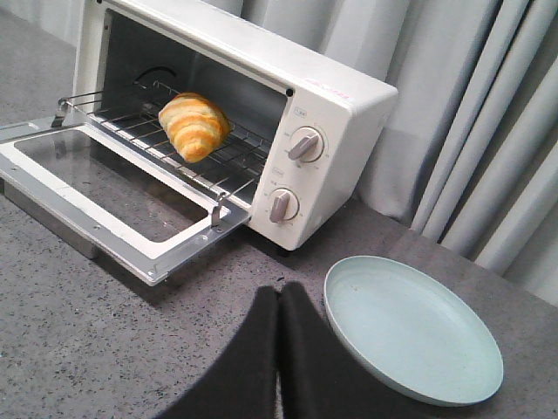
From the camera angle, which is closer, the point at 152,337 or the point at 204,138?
the point at 152,337

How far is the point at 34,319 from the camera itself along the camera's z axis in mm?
338

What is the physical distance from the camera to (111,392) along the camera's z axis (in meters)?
0.31

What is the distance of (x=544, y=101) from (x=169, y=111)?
49.1cm

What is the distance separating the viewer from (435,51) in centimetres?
63.9

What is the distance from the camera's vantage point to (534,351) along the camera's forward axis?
523 millimetres

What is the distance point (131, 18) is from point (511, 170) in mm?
550

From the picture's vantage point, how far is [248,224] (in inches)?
19.68

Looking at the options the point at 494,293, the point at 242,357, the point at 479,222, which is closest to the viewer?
the point at 242,357

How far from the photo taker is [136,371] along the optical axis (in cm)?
32.8

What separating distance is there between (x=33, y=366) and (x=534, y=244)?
0.67 metres

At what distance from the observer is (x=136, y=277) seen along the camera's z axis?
413 mm

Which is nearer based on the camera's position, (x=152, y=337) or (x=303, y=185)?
(x=152, y=337)

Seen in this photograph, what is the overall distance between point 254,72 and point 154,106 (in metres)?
0.26

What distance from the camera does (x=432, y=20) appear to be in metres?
0.63

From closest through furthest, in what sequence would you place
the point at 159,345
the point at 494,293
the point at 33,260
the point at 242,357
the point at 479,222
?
the point at 242,357 → the point at 159,345 → the point at 33,260 → the point at 494,293 → the point at 479,222

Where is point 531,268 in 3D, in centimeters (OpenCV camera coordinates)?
(38.6, 10.5, 66.8)

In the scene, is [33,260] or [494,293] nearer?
[33,260]

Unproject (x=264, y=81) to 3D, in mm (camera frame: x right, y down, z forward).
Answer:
(-19, -125, 451)

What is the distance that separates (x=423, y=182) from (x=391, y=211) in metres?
0.07

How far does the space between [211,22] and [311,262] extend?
0.33 metres

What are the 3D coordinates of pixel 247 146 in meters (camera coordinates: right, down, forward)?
(-0.056, -0.086, 0.675)

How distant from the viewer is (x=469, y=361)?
1.487ft
